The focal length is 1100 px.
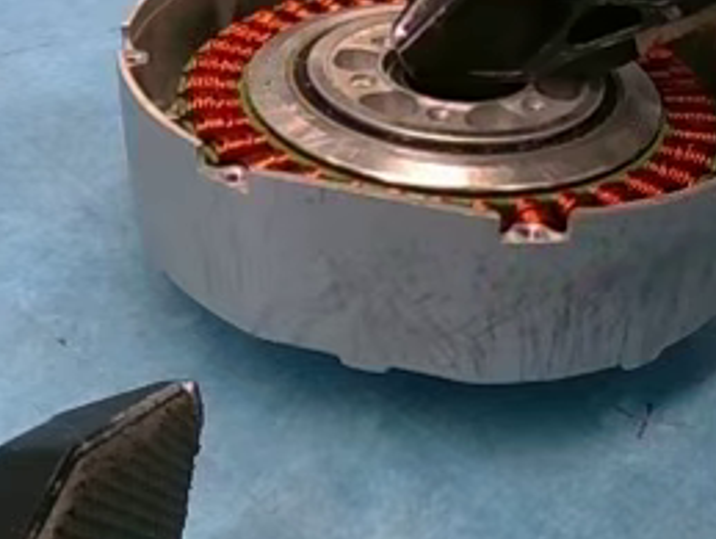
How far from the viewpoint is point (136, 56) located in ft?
0.463

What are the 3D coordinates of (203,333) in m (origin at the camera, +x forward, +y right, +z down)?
(0.145, -0.020, 0.008)

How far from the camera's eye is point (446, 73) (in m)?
0.141

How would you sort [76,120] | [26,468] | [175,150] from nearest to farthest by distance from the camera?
1. [26,468]
2. [175,150]
3. [76,120]

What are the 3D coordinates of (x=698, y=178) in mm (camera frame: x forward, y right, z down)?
(135, 43, -12)

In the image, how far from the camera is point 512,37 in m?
0.137

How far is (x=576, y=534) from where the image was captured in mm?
122

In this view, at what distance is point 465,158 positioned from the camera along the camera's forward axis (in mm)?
131

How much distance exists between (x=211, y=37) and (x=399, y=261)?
0.210 feet

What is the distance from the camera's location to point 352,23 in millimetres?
160

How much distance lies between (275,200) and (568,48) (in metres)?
0.045

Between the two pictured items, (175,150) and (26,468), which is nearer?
(26,468)

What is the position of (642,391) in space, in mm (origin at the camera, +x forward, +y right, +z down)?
(140, 37, 16)

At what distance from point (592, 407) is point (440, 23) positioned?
2.06 inches

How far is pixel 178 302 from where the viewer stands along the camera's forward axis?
149 mm

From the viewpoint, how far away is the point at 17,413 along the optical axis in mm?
132

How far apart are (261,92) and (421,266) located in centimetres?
4.0

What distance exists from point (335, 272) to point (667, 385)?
0.165ft

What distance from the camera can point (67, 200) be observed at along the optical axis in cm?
16.6

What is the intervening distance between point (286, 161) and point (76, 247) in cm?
4.2

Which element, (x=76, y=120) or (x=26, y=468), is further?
(x=76, y=120)

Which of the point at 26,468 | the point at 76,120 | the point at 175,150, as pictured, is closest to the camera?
the point at 26,468
